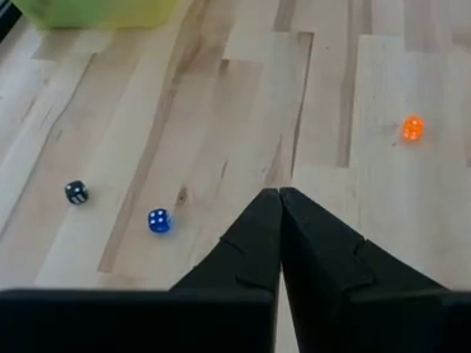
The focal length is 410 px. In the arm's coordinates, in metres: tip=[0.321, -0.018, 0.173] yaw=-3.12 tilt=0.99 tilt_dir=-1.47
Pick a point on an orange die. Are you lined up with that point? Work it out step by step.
Orange die: at (414, 125)
Spot straight below the gripper: (295, 335)
Offset right in the image ≈ 0.106 m
Offset up in the image ≈ 0.148 m
Image right, in the arm's axes = (cos(yaw), sin(yaw)) = (cos(-3.12), sin(-3.12)) = (-1.000, -0.022)
Image up, in the arm's axes = (-sin(yaw), cos(yaw)) = (0.022, -1.000)
Move = offset right × image right + offset up × image up = 0.106 × (-1.000, -0.022) + 0.148 × (0.022, -1.000) = (-0.103, -0.150) m
New position = tip + move = (0.321, -0.018) + (-0.103, -0.150) = (0.218, -0.168) m
Length of the move = √((-0.103)² + (-0.150)²) = 0.182 m
Lined up (within 0.02 m)? 0.182 ≥ 0.02, so no
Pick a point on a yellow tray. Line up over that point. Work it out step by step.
Yellow tray: at (127, 1)
Spot straight below the gripper: (295, 335)
Offset right in the image ≈ -0.149 m
Offset up in the image ≈ 0.313 m
Image right, in the arm's axes = (cos(yaw), sin(yaw)) = (cos(-3.12), sin(-3.12)) = (-1.000, -0.022)
Image up, in the arm's axes = (-sin(yaw), cos(yaw)) = (0.022, -1.000)
Move = offset right × image right + offset up × image up = -0.149 × (-1.000, -0.022) + 0.313 × (0.022, -1.000) = (0.156, -0.310) m
New position = tip + move = (0.321, -0.018) + (0.156, -0.310) = (0.477, -0.328) m
Length of the move = √(0.156² + (-0.310)²) = 0.347 m
Lined up before moving (within 0.02 m)? 0.347 ≥ 0.02, so no
